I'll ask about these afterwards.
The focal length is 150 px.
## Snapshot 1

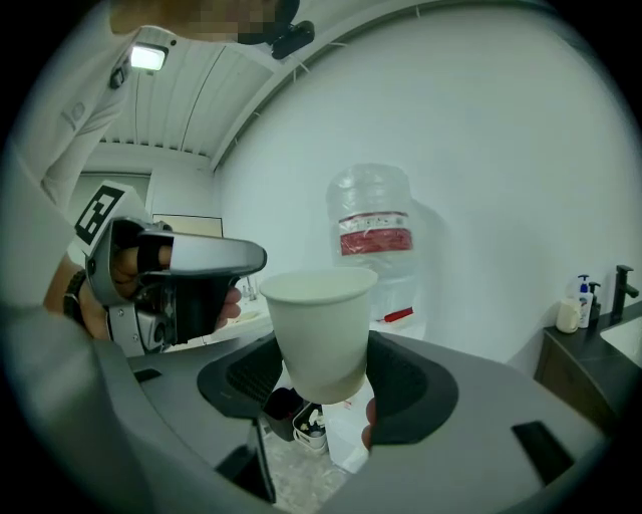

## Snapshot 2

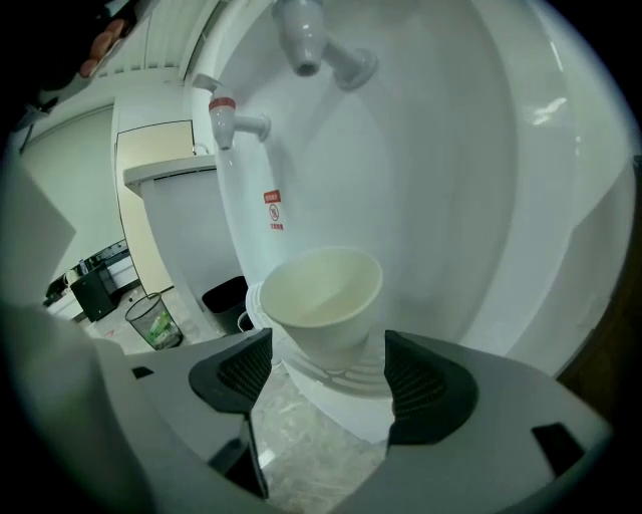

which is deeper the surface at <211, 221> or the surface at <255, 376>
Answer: The surface at <211, 221>
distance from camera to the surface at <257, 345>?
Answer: 2.8 inches
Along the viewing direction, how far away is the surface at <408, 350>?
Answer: 2.3 inches
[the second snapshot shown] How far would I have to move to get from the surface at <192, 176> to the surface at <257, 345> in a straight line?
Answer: 30.5 inches
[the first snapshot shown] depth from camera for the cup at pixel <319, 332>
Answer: 2.6 inches
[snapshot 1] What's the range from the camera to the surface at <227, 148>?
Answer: 67.3 inches
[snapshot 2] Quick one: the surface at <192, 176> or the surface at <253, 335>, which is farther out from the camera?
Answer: The surface at <192, 176>
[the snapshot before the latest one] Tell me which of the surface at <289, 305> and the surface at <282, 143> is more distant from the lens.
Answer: The surface at <282, 143>
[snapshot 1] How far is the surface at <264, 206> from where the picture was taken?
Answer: 45.0 inches
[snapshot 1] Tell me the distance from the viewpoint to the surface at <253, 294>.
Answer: 47.5 inches
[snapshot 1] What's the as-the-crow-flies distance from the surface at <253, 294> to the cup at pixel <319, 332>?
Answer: 51.8 inches
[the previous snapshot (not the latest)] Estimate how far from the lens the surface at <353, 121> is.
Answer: 25.0 inches
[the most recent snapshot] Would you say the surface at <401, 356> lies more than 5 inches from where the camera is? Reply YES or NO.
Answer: NO
